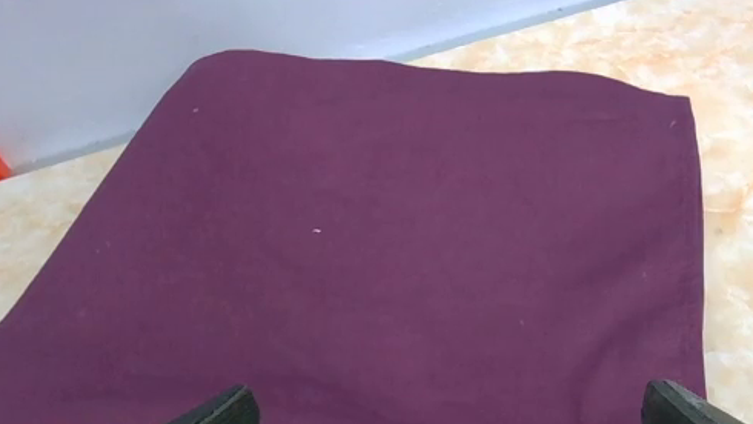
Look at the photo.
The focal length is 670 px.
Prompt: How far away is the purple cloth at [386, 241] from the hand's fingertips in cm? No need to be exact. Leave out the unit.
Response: 25

